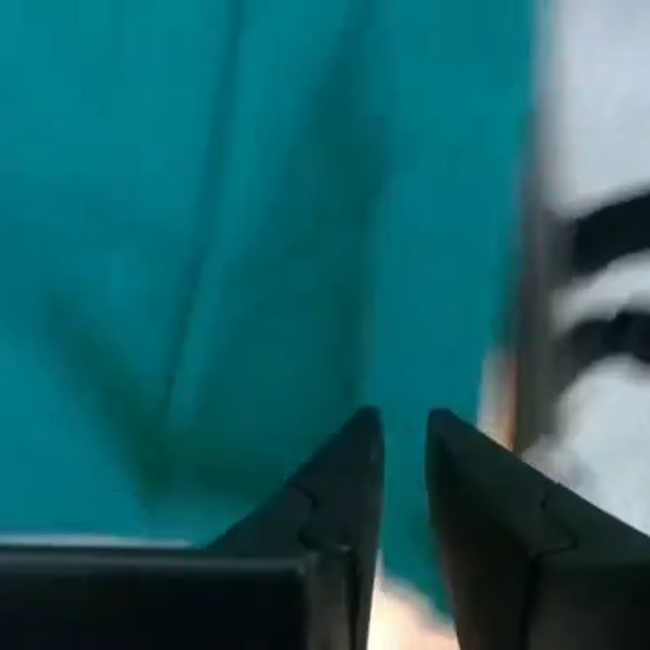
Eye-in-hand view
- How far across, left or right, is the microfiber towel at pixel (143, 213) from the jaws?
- 8.6 cm to the left, more or less.
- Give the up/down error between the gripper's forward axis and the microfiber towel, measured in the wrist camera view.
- I'd say 2.3 cm up.
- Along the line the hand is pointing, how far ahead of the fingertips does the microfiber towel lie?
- 12.1 cm more.
